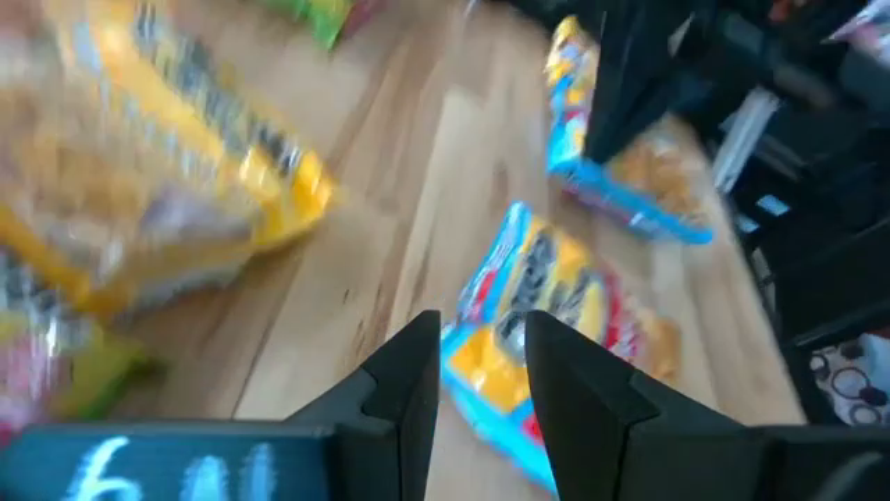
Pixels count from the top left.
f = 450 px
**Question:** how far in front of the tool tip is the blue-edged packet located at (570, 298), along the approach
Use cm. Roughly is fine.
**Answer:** Counting only the direction the gripper points, the blue-edged packet located at (570, 298) is ahead of the jaw tips by 9 cm.

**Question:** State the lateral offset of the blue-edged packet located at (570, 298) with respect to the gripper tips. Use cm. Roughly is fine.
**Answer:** The horizontal offset in the image from the tool tip to the blue-edged packet located at (570, 298) is 5 cm right.

